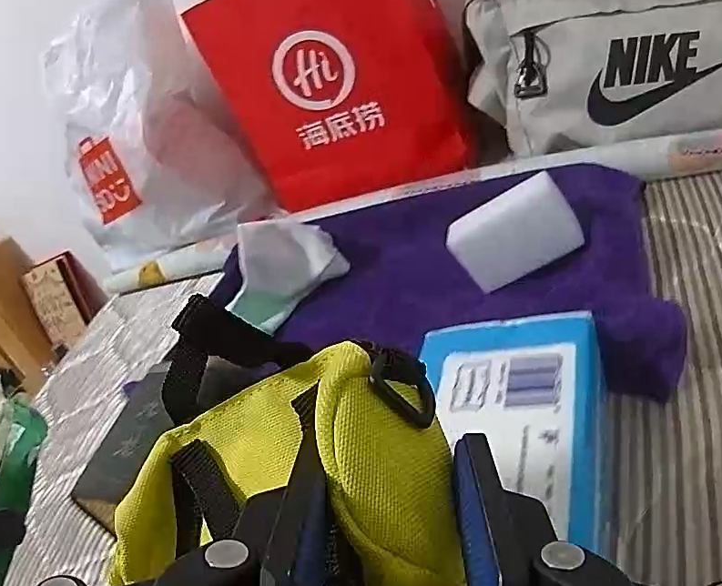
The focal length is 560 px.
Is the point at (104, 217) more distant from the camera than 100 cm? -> No.
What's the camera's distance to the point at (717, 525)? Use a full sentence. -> From the lens, the point at (717, 525) is about 19.5 cm away.
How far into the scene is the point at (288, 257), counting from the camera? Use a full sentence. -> The estimated depth of the point at (288, 257) from the camera is 46.2 cm.
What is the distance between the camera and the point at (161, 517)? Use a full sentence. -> The z-distance from the camera to the point at (161, 517) is 13.2 cm.
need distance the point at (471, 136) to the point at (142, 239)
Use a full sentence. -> The vector from the point at (471, 136) to the point at (142, 239) has a length of 39.7 cm.
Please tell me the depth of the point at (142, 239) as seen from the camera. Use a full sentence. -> Looking through the camera, the point at (142, 239) is about 63.8 cm away.
